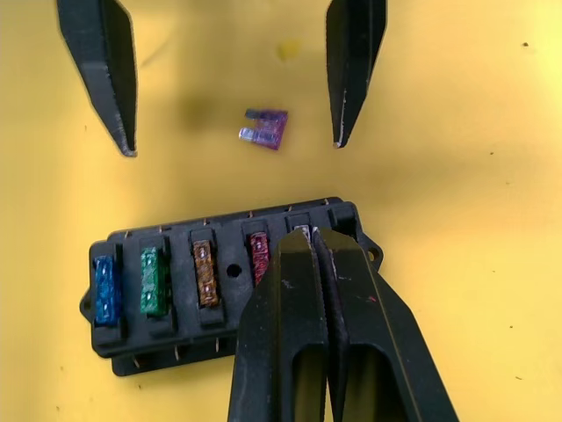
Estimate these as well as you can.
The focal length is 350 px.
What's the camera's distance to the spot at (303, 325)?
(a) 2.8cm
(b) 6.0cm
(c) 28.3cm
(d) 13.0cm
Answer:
b
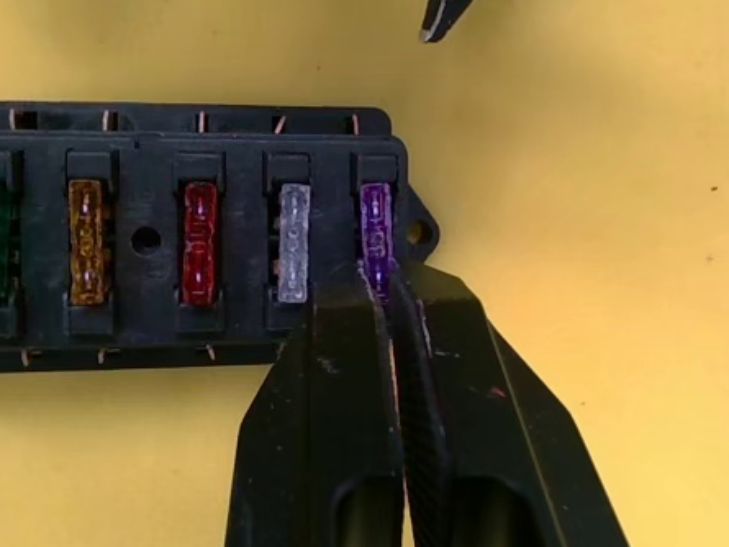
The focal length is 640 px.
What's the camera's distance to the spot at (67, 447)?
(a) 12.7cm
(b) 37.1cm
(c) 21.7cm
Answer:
a
